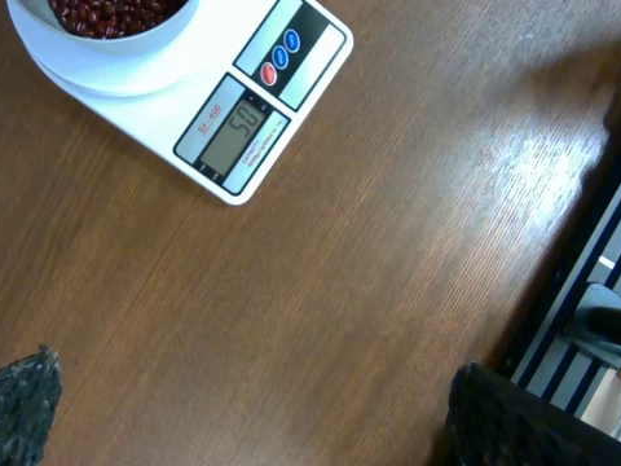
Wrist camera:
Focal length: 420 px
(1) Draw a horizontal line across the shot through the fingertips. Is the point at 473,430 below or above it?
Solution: Below.
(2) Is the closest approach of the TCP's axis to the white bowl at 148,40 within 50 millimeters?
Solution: No.
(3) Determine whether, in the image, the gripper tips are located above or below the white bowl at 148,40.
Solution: Below.
